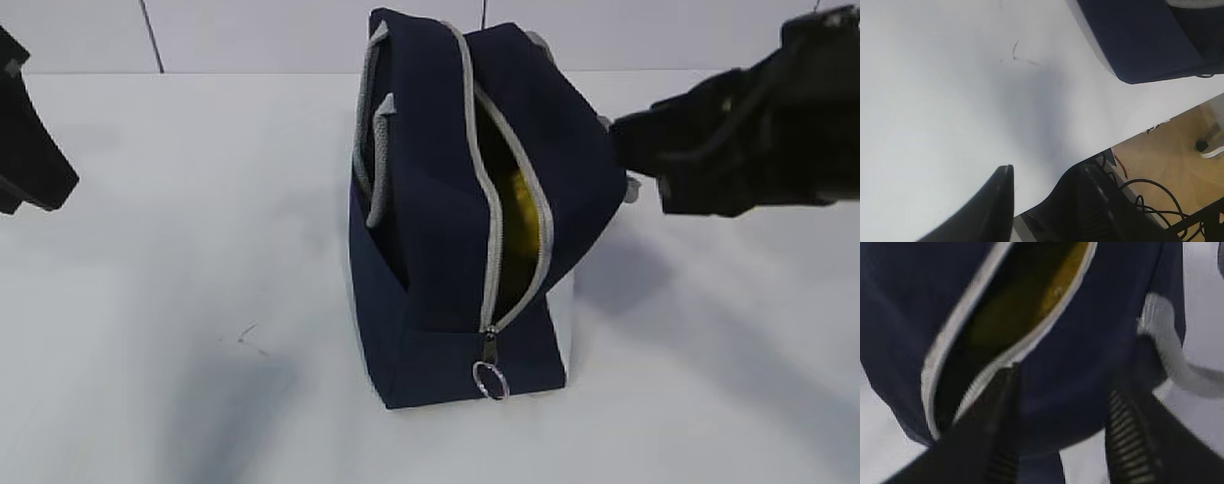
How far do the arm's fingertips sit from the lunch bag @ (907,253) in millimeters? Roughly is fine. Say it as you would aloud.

one hundred fifteen millimetres

